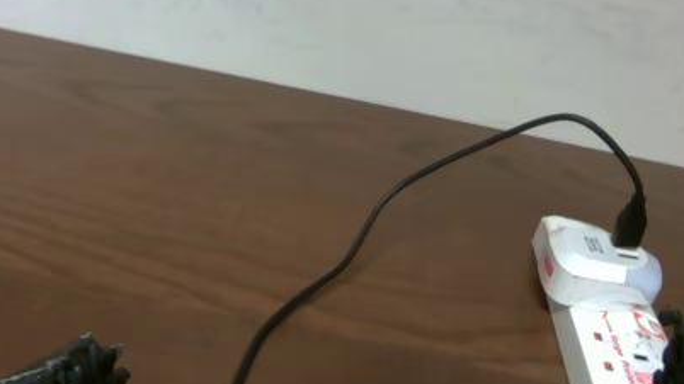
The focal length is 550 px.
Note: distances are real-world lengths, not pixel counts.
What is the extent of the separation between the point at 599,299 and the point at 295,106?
0.363m

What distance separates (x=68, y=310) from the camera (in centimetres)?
31.5

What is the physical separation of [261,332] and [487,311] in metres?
0.145

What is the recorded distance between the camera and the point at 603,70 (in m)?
0.560

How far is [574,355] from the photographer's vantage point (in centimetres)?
31.3

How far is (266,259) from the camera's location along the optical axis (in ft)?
1.224

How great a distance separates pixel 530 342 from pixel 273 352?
15.7 cm

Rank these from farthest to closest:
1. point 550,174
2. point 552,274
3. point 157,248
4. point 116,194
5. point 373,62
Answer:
1. point 373,62
2. point 550,174
3. point 116,194
4. point 157,248
5. point 552,274

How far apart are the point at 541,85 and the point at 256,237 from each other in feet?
1.186

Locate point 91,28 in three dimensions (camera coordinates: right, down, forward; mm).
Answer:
(-278, -183, 625)

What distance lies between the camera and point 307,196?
17.46 inches

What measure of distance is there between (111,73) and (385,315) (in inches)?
16.31

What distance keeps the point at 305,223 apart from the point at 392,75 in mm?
252

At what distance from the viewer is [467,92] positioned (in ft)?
1.951

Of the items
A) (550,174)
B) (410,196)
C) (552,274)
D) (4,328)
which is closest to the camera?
(4,328)

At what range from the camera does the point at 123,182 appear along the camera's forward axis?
0.424m

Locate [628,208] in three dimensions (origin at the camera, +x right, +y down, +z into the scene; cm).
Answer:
(17.4, 1.0, 32.5)

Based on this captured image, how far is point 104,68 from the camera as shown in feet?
1.944

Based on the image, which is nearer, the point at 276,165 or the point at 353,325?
the point at 353,325

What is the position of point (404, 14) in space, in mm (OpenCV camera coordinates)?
(64, -183, 563)

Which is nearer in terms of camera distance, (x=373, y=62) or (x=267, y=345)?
(x=267, y=345)

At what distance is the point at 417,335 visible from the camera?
0.331 metres

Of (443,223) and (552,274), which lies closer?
(552,274)
